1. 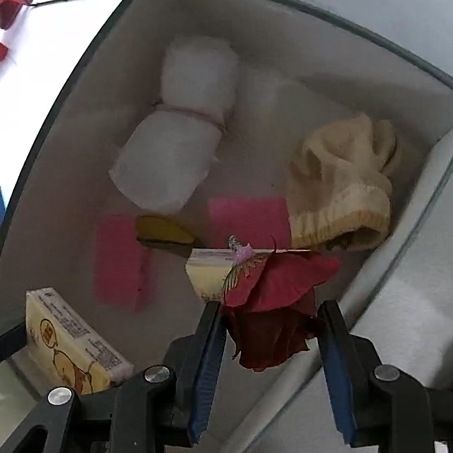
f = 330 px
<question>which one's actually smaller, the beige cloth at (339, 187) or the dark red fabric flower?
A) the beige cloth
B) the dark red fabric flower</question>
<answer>B</answer>
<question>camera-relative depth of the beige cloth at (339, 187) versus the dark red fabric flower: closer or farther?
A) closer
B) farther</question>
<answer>B</answer>
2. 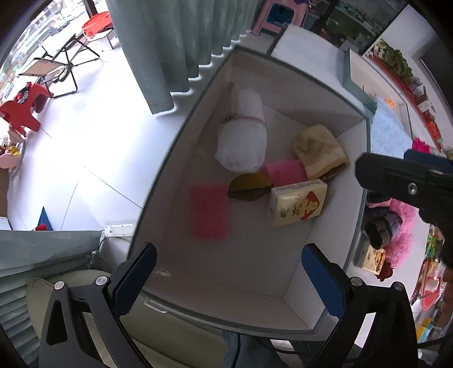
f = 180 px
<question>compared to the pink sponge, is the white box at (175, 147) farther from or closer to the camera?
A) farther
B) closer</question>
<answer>B</answer>
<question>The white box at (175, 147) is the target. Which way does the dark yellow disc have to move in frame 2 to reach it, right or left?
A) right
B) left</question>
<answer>B</answer>
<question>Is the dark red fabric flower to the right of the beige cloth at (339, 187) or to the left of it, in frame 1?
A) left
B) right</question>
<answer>A</answer>
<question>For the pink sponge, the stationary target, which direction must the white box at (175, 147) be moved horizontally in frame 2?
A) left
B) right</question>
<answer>B</answer>
